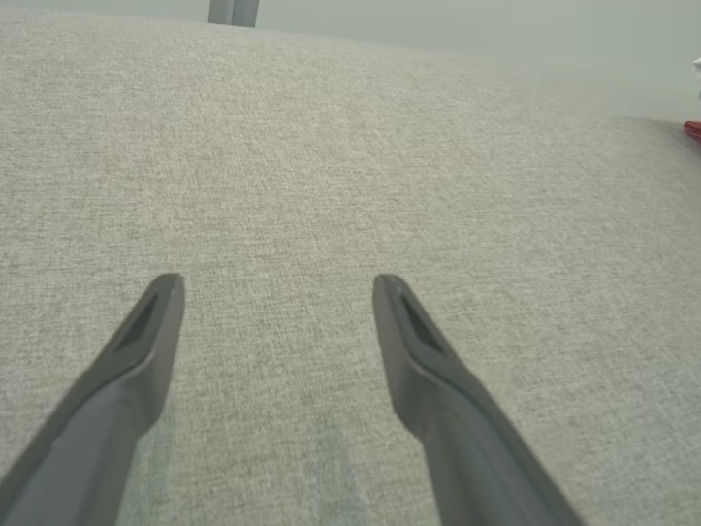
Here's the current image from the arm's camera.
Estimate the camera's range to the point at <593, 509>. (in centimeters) About 14.6 centimeters.
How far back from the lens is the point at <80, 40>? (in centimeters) I'd say 24.0 centimeters.
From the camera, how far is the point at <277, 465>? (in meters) It's about 0.120 meters away.
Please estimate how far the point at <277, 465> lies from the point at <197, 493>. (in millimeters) I get 21 millimeters.
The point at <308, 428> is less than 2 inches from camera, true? No.
